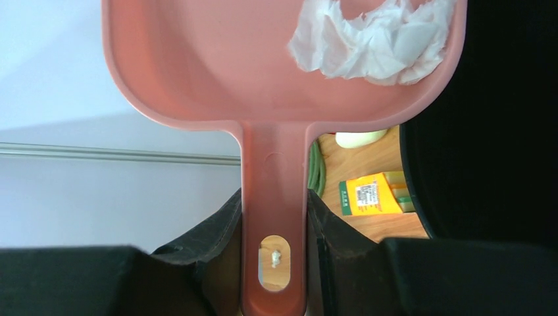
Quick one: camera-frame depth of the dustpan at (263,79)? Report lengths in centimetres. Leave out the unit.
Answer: 12.8
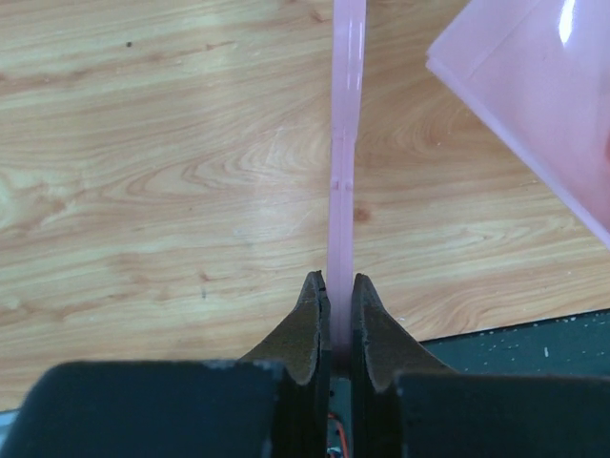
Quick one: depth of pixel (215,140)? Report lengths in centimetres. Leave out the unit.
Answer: 30.6
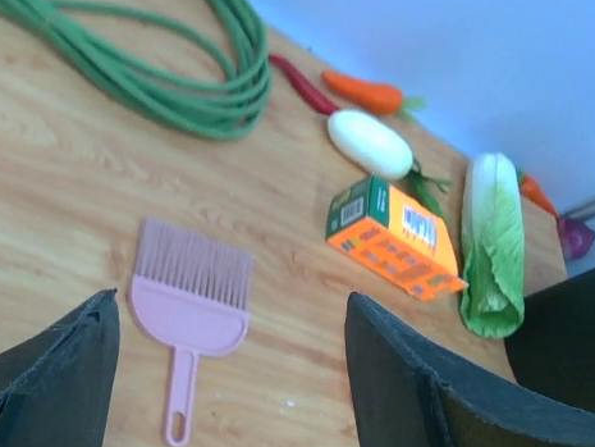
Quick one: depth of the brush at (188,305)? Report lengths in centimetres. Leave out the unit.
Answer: 49.0
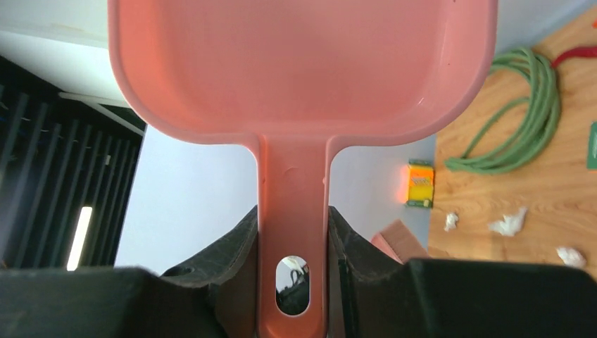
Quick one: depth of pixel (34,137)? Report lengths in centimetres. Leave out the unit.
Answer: 223.5
